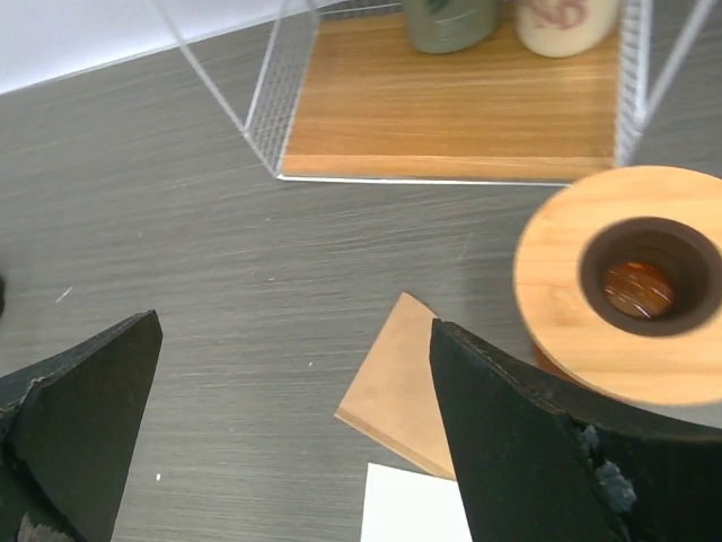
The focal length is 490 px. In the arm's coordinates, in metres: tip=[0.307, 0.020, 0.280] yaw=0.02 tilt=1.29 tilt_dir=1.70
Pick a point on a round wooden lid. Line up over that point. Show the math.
Round wooden lid: pixel (652, 217)
Where the gripper would land: (418, 417)
Gap right in the image ≈ 0.142 m
Gap up in the image ≈ 0.076 m
Image right, in the arm's axes = (cos(yaw), sin(yaw)) = (cos(0.02), sin(0.02)) = (1.000, 0.020)
Image up, in the arm's axes = (-sin(yaw), cos(yaw)) = (-0.020, 1.000)
Move = gap right * image right + gap up * image up = 0.142 * (1.000, 0.020) + 0.076 * (-0.020, 1.000) = (0.140, 0.079) m
Goal = tip + move = (0.307, 0.020) + (0.140, 0.079) = (0.447, 0.099) m
Length of the move = sqrt(0.140^2 + 0.079^2) = 0.161 m
Lined up to begin with (within 0.02 m)? 0.161 >= 0.02, so no
